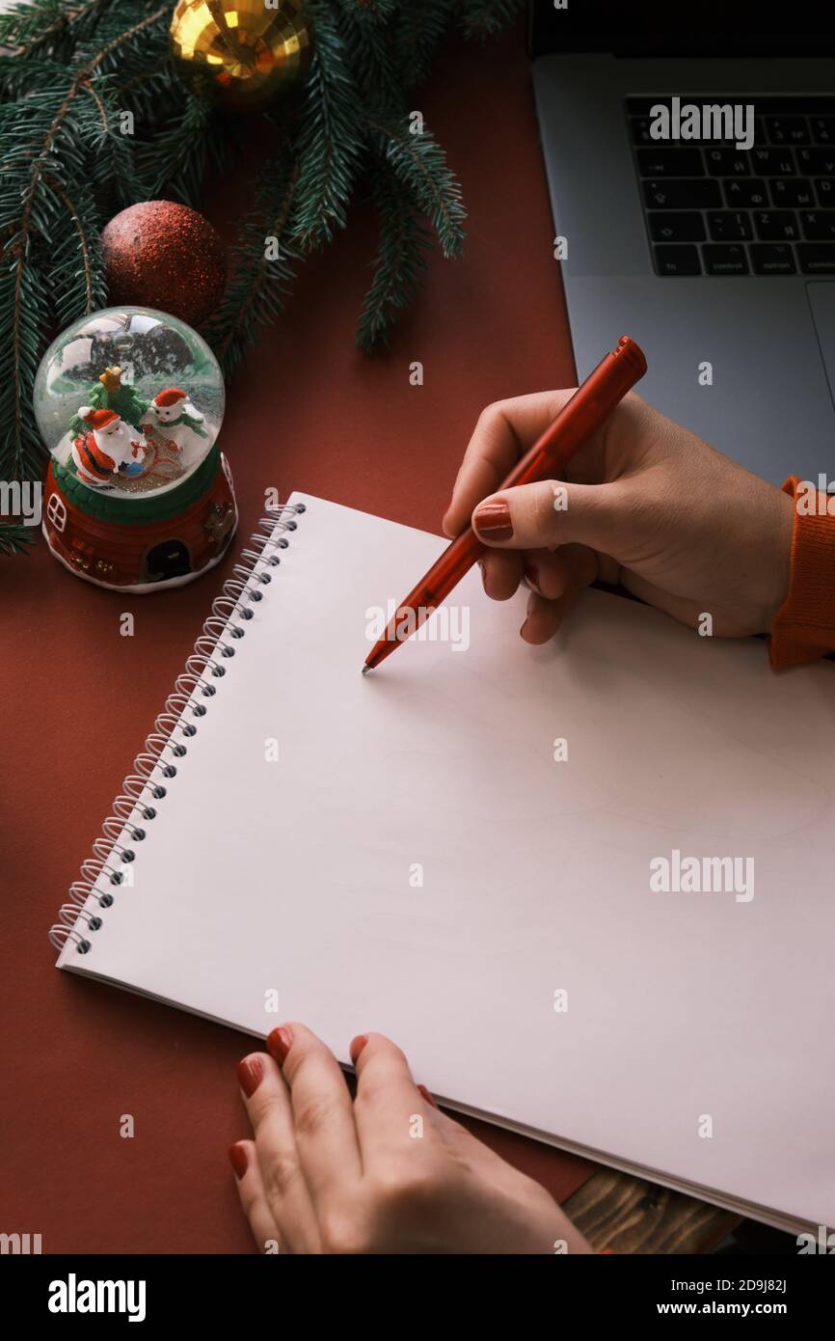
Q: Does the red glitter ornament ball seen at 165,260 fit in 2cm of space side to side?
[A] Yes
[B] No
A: [B]
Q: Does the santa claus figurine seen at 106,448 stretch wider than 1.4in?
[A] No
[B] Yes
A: [A]
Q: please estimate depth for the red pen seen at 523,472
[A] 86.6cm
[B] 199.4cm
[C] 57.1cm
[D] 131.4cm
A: [C]
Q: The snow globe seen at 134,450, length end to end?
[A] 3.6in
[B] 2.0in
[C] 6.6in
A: [A]
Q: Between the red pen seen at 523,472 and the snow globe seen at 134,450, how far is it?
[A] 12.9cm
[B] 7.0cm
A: [A]
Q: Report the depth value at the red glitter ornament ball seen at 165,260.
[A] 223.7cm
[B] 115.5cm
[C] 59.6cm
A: [C]
